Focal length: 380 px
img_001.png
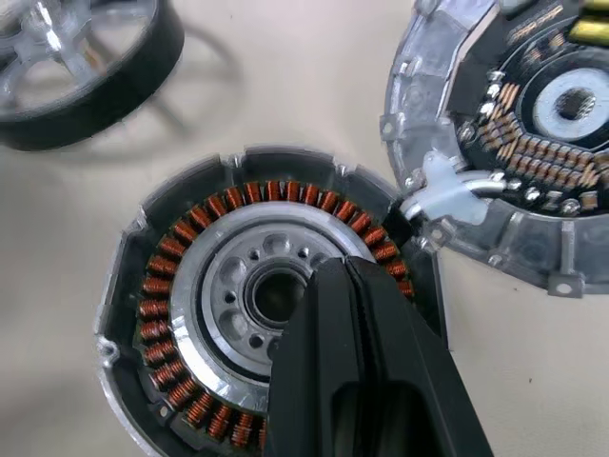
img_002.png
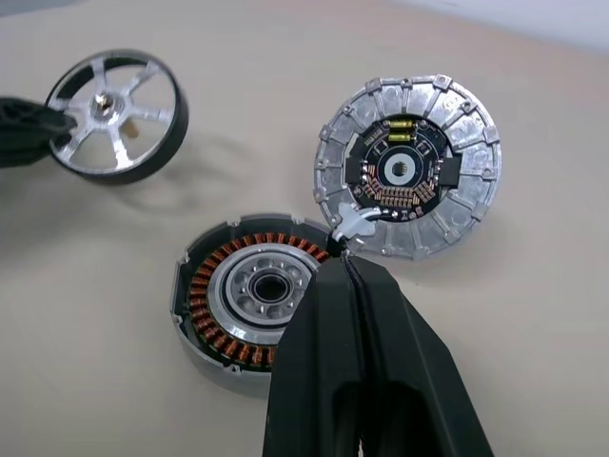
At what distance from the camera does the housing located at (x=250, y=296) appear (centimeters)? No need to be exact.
18
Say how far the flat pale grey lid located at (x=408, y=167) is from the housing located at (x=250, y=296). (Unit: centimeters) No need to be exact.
10
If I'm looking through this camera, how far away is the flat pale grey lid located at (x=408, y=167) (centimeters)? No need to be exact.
19
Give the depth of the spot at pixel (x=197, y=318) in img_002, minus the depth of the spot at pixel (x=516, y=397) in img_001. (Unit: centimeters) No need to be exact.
5
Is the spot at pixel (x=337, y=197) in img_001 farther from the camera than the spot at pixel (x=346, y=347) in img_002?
Yes
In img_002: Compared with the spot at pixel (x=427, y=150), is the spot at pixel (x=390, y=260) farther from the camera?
Yes
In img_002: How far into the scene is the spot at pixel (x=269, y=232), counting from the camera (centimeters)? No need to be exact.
21
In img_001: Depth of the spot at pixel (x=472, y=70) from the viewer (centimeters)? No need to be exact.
10
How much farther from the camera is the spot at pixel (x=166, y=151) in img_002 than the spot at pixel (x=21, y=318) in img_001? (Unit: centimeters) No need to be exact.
10
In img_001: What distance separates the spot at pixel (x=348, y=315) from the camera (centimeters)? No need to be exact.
7
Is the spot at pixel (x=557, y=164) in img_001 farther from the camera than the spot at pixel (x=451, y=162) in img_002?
No
